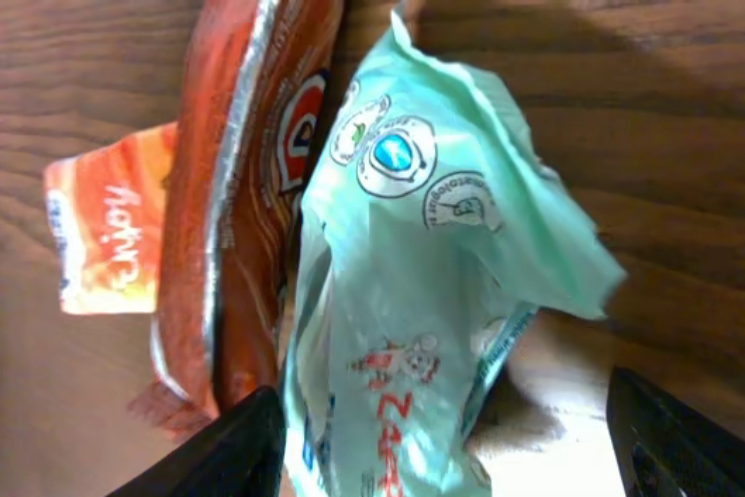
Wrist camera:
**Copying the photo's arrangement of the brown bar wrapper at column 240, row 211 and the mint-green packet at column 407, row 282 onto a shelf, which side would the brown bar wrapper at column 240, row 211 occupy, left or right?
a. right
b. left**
b

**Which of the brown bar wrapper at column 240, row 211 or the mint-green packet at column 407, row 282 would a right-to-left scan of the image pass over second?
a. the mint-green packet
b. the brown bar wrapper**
b

